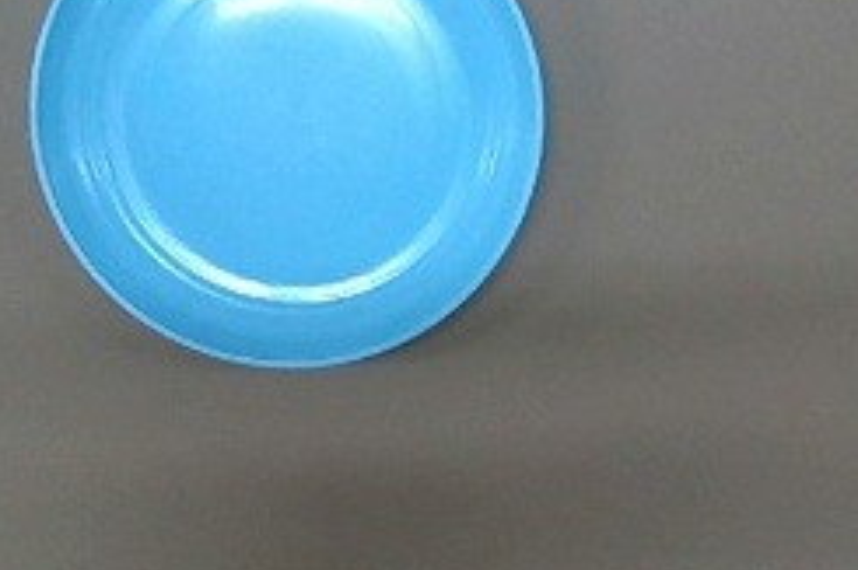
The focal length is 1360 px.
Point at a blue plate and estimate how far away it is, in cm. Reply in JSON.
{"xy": [285, 68], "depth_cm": 53.6}
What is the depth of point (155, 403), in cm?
56.2
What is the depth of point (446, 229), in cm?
54.0
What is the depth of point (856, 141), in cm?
55.2
